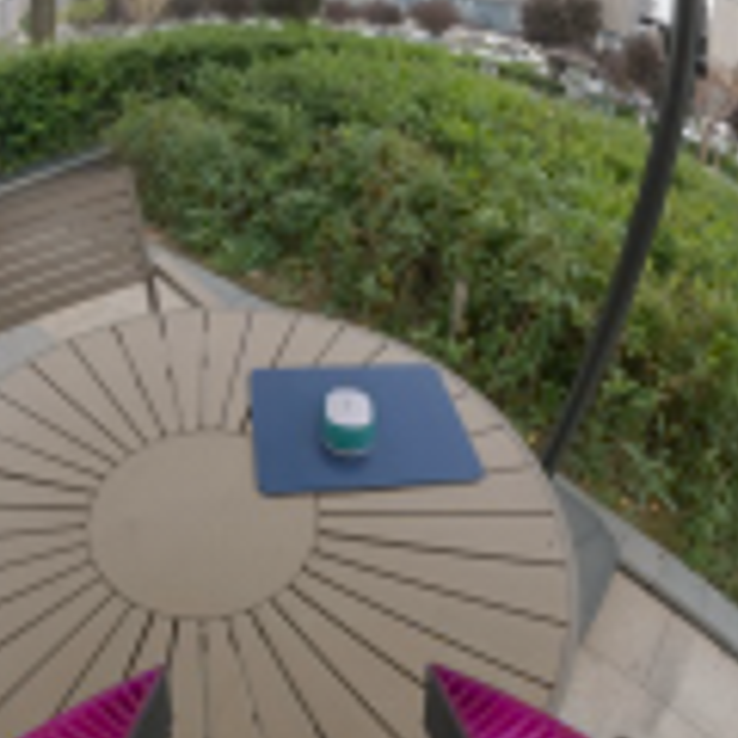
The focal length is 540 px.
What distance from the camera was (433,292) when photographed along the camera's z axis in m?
1.938

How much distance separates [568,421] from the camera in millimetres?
1084

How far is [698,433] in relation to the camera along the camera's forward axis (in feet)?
4.683

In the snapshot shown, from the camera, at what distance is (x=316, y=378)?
69.2 centimetres

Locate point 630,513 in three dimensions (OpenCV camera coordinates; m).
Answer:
(0.854, 0.419, 1.540)

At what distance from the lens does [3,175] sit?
258.4 cm

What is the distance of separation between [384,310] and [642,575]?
50.87 inches

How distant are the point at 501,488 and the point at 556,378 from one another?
1.207 metres

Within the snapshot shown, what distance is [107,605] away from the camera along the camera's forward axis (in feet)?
1.331

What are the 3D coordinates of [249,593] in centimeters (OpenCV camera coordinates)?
(-10.6, 19.9, 44.3)

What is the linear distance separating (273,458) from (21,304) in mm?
816

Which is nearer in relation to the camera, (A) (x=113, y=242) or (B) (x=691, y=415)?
(A) (x=113, y=242)

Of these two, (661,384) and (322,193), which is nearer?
(661,384)

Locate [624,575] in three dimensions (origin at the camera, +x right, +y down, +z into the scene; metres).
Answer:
(0.799, 0.580, 1.420)

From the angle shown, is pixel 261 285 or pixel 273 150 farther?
pixel 273 150

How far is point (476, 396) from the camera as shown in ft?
2.362

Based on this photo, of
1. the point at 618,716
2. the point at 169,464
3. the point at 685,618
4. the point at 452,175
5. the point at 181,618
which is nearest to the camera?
the point at 181,618

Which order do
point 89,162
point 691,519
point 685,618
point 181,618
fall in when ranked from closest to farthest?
point 181,618 < point 685,618 < point 691,519 < point 89,162

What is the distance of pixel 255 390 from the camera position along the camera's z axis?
25.90 inches

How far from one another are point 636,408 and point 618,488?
270 millimetres

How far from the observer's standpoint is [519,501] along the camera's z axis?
1.904ft

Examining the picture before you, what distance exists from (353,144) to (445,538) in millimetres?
1885

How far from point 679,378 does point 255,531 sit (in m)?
1.399
